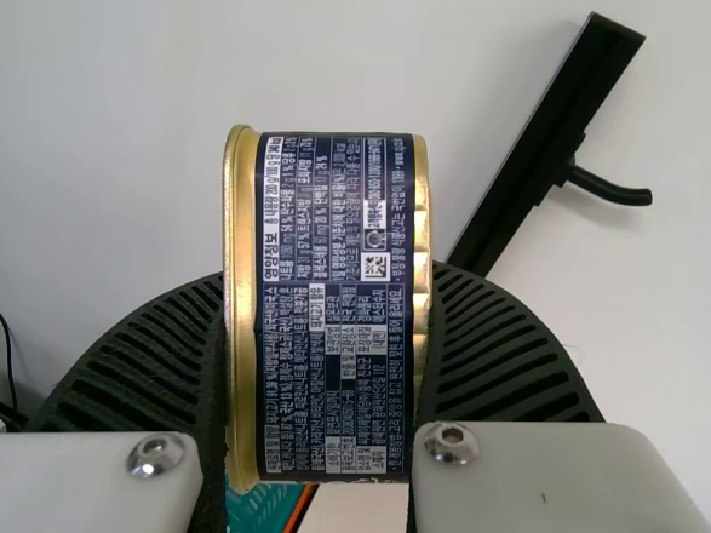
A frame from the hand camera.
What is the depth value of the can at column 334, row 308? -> 105 mm
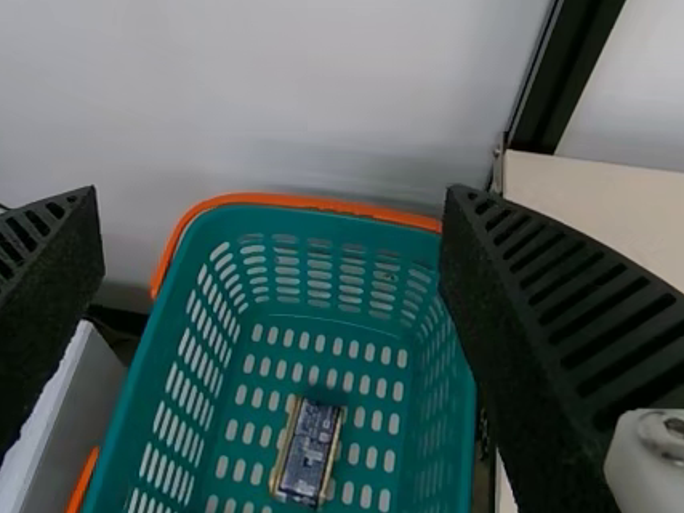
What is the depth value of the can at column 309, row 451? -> 602 mm
